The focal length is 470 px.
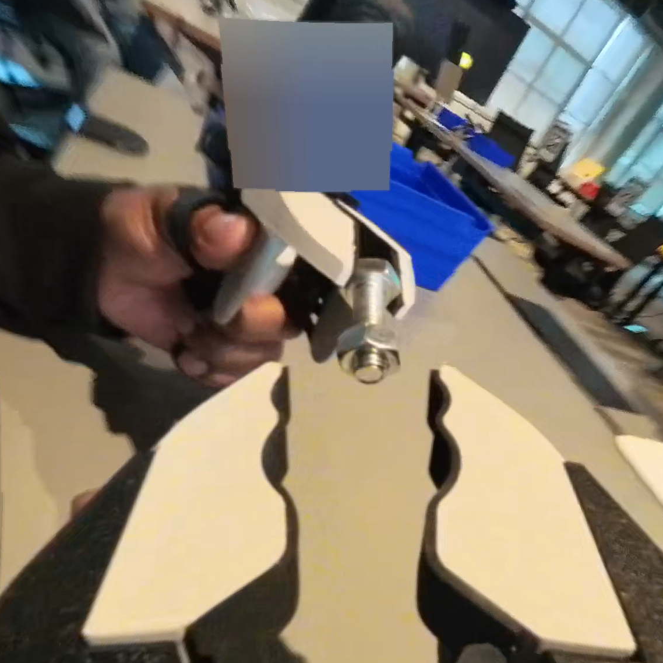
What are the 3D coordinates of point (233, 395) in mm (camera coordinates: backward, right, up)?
(-108, -22, -16)

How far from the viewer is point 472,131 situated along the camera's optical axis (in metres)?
3.727

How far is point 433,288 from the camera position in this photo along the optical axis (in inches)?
23.74

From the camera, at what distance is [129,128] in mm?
580

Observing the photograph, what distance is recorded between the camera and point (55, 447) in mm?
221

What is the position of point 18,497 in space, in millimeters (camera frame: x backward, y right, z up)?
(-196, -130, -71)

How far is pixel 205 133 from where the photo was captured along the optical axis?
0.623 feet

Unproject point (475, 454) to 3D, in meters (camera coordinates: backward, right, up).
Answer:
(-0.087, 0.028, -0.025)

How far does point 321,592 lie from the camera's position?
0.212m

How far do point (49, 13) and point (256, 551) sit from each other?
22.61 inches

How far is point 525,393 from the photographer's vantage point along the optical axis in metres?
0.483

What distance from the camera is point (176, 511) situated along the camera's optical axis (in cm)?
7.6

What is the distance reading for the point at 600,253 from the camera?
2.516 meters
